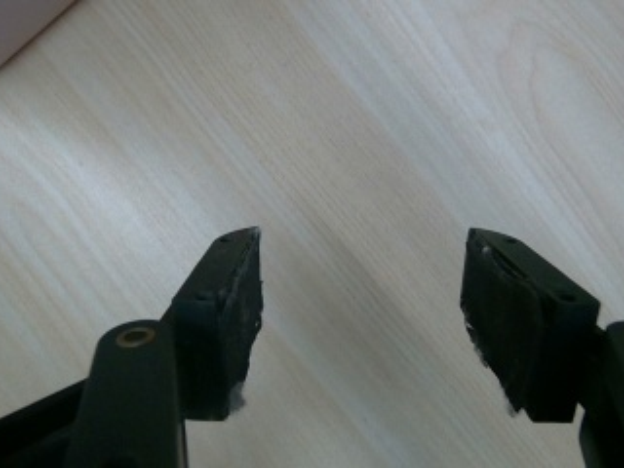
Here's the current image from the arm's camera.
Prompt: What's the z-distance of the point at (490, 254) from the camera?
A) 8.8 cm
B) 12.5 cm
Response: A

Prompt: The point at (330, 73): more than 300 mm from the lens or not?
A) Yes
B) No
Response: B

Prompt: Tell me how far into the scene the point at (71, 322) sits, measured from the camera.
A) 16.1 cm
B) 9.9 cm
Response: A

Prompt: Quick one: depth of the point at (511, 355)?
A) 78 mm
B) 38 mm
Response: A

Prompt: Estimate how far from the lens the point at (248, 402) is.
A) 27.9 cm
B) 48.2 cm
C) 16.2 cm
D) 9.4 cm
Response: C

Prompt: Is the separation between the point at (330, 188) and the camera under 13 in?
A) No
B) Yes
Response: B

